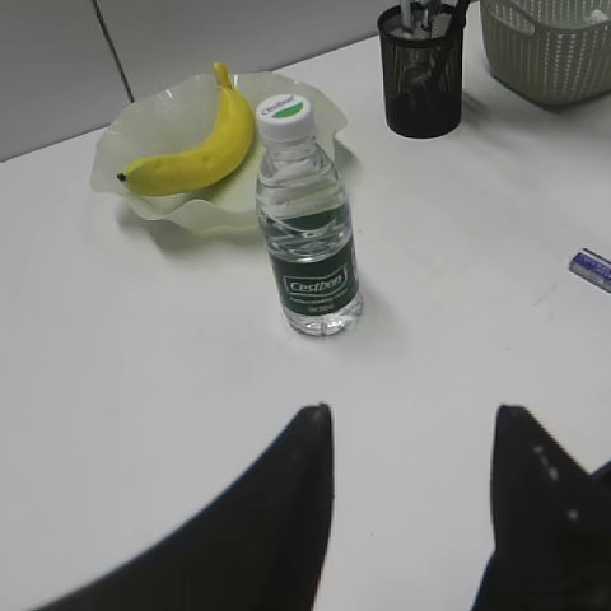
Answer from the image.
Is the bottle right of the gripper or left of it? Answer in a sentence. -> In the photo, the bottle is found to the left of the gripper.
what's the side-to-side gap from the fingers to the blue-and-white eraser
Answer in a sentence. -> Relative to the jaws, the side-to-side position of the blue-and-white eraser is 14.0 centimetres right.
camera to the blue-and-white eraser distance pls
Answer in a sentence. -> The camera is separated from the blue-and-white eraser by 47.6 centimetres.
